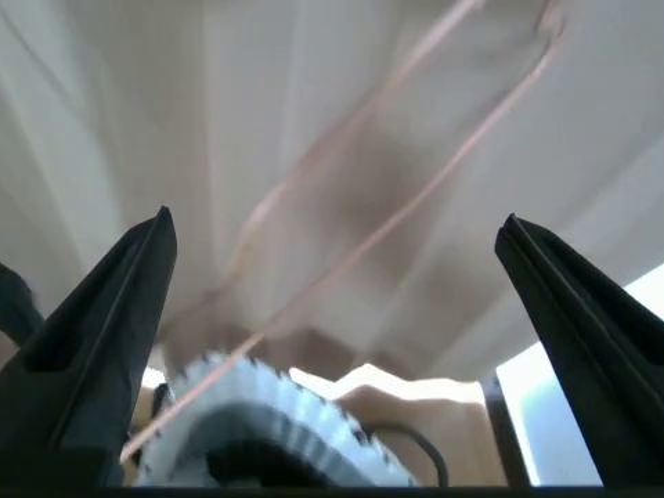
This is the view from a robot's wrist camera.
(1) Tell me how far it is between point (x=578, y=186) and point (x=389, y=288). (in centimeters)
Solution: 28.7
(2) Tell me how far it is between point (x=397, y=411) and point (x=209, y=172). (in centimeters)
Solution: 88.5
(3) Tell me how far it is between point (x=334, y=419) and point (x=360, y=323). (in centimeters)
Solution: 18.1
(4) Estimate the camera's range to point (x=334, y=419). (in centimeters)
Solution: 66.5
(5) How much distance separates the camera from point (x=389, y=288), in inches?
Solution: 27.4
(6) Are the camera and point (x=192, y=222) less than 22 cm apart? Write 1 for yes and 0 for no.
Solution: 0
